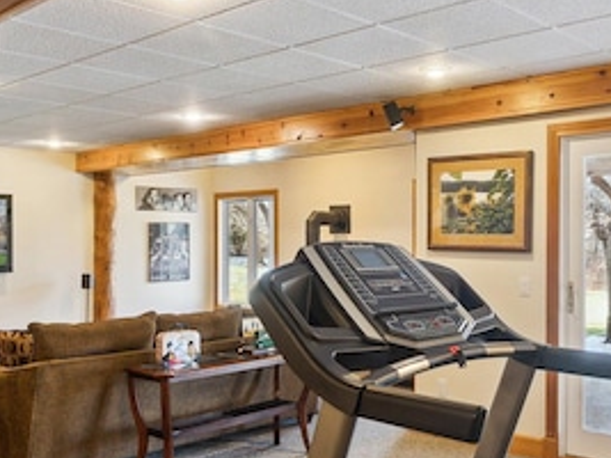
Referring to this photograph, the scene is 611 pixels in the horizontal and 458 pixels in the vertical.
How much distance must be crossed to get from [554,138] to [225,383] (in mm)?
2692

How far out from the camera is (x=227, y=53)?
3959 mm

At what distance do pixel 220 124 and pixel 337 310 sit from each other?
4928 mm

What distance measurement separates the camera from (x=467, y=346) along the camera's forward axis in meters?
1.69

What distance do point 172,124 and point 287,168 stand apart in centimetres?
259

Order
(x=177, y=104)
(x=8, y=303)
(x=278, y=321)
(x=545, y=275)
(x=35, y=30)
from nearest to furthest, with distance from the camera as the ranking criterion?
(x=278, y=321) → (x=35, y=30) → (x=545, y=275) → (x=177, y=104) → (x=8, y=303)

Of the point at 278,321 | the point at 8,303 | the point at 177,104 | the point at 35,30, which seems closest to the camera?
the point at 278,321

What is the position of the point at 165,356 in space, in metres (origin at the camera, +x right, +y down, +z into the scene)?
(-0.81, 0.75, 4.22)

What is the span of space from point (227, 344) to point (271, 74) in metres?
1.90

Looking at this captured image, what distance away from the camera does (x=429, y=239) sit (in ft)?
17.0

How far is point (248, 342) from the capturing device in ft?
16.7

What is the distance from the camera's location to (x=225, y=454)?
4659mm

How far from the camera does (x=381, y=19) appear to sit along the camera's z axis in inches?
130

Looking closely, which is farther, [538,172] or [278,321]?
[538,172]

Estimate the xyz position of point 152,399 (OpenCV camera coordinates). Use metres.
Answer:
(-0.93, 1.05, 4.42)

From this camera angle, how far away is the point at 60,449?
4.04 meters

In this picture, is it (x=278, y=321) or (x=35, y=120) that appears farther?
(x=35, y=120)

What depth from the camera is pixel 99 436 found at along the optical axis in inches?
166

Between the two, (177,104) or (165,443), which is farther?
(177,104)

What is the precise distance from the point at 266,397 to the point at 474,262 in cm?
176

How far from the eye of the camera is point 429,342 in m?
1.68

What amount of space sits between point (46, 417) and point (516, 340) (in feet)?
9.61

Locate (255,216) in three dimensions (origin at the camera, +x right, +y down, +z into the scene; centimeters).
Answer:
(-64, -17, 941)
